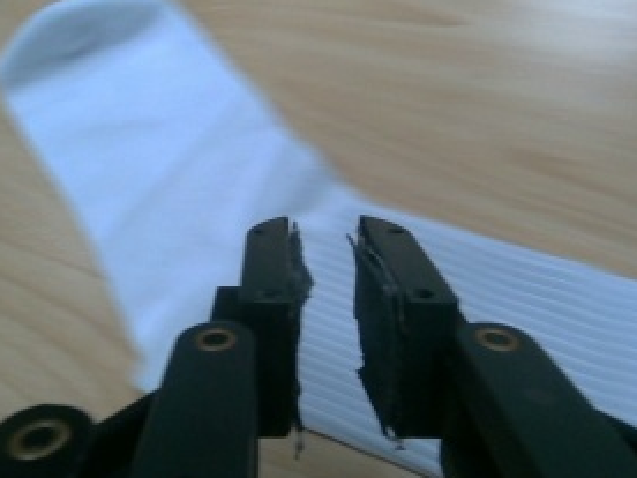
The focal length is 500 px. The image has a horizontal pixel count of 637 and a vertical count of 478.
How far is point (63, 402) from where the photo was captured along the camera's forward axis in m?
0.152

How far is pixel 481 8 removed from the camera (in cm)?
20.4

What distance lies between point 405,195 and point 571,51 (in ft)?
0.284

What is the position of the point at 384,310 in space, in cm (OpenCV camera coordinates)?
(1.0, 1.2, 8.3)

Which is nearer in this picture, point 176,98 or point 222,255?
point 222,255

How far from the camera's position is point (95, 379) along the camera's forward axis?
15.4 centimetres

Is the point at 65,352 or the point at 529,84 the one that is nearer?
the point at 65,352

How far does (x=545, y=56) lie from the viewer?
191 millimetres

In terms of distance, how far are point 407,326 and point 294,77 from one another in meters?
0.146

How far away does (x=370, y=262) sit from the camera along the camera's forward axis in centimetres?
9.3

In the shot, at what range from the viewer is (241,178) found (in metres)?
0.180

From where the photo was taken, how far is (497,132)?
180 millimetres

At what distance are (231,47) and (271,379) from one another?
0.549 feet

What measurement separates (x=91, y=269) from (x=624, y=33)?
213 millimetres

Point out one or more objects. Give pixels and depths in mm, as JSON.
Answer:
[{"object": "flat sock", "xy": [225, 183], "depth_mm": 180}]

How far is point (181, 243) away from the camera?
0.562 ft

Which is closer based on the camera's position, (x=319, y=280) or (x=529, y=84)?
(x=319, y=280)

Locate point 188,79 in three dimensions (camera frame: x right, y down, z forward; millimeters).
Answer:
(-54, -66, 202)
